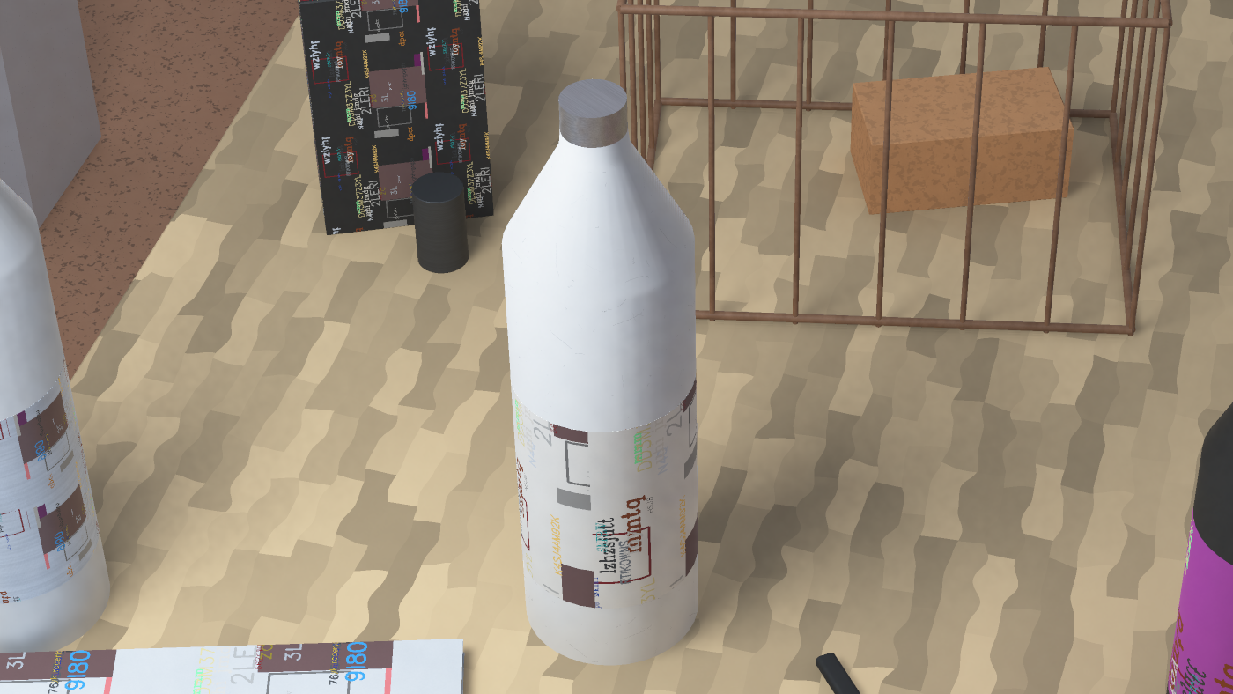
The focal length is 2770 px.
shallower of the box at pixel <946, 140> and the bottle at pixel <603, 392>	The bottle.
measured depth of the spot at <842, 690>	1.35 m.
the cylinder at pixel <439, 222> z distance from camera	1.60 m.
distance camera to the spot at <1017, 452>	1.49 m.
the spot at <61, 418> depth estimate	1.33 m.
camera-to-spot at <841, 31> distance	1.81 m.
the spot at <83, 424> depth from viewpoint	1.53 m.
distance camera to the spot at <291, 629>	1.40 m.
